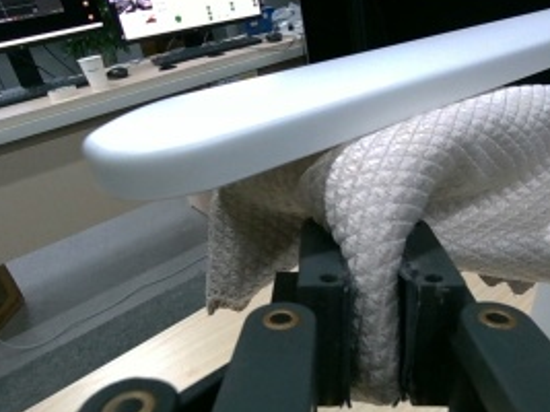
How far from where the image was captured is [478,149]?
0.093 meters

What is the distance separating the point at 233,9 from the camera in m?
1.997

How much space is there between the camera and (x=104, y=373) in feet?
1.611

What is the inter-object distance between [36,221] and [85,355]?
0.468 m

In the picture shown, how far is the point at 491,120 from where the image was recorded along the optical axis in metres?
0.092

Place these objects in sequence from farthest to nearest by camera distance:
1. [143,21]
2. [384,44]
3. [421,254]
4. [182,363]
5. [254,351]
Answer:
[143,21]
[384,44]
[182,363]
[421,254]
[254,351]

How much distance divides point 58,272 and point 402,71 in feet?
7.386

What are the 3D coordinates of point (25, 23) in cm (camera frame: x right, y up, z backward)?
(-87.6, 64.6, -170.2)

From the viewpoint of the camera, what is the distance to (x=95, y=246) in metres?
2.252

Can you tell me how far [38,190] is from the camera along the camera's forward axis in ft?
4.876

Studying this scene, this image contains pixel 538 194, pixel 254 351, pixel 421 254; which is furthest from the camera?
pixel 538 194

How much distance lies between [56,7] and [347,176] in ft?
6.485

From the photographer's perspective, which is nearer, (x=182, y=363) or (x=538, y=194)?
(x=538, y=194)

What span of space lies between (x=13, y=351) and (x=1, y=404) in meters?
0.251

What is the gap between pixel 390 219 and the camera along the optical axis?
0.083 m

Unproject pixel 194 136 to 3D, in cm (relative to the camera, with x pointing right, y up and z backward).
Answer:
(-1.2, 1.1, -7.2)

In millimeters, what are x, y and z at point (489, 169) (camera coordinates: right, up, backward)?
(49, 8, -98)

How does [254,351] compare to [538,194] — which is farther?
[538,194]

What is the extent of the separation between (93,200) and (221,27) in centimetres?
95.0

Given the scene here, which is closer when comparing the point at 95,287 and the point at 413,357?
the point at 413,357

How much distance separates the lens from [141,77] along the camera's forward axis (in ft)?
5.315

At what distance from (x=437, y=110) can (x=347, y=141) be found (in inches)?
0.89

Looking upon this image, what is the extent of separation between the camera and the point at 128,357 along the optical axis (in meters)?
0.506
